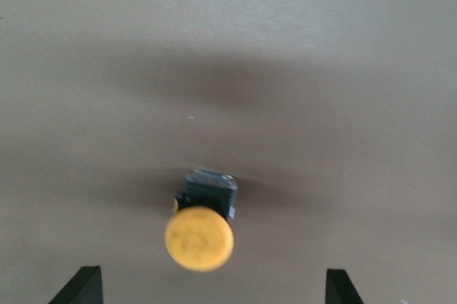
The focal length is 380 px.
the yellow button left-right relation to gripper: left
end effector to the yellow button axial (centimeters): 5.3
